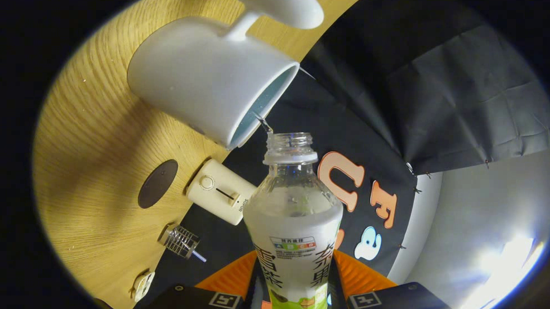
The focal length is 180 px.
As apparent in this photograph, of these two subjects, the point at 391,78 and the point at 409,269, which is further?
the point at 409,269

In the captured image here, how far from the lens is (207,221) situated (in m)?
0.598

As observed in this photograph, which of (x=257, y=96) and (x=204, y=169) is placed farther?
(x=204, y=169)

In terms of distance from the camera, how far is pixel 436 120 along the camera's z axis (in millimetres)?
831

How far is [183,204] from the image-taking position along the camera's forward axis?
45.0cm

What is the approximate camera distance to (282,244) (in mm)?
81

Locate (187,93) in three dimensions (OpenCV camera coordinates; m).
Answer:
(-0.042, -0.033, 0.076)

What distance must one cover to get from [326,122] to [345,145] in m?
0.189

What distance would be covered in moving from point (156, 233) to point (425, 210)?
2.217 meters

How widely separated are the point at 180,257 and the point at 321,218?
70.0 cm

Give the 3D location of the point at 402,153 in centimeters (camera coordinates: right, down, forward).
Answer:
(98.1, -4.0, 117.2)

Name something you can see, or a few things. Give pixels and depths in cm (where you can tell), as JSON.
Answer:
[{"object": "wooden table", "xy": [97, 133]}, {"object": "dark round coaster", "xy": [157, 183], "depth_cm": 23.1}, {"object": "small white appliance", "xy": [220, 191], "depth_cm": 39.7}, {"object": "white cup", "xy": [203, 82], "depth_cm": 7.3}, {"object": "clear plastic bottle", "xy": [293, 227]}]

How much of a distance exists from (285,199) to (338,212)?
0.096ft

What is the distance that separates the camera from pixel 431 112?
0.812 metres

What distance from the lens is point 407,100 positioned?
83.7 cm

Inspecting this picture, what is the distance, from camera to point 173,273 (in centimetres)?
47.0

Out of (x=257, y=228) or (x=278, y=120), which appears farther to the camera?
(x=278, y=120)

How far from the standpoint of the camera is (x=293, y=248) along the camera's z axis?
0.263ft
